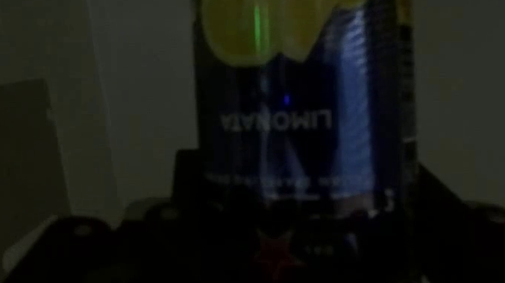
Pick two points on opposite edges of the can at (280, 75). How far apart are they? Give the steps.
Actual span: about 5.4 cm
Edge pixels: (196, 78), (412, 71)
Span in pixels = sqrt((412 - 196)^2 + (78 - 71)^2) = 216 px
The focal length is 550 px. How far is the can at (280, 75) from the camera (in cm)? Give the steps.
Depth = focal length * actual span / span in pixels = 550 * 5.4 / 216 = 13.8 cm
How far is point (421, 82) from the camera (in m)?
0.43
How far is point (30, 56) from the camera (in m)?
0.33
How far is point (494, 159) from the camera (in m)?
0.43
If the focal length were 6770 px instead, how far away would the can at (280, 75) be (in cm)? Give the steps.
Depth = focal length * actual span / span in pixels = 6770 * 5.4 / 216 = 169.2 cm
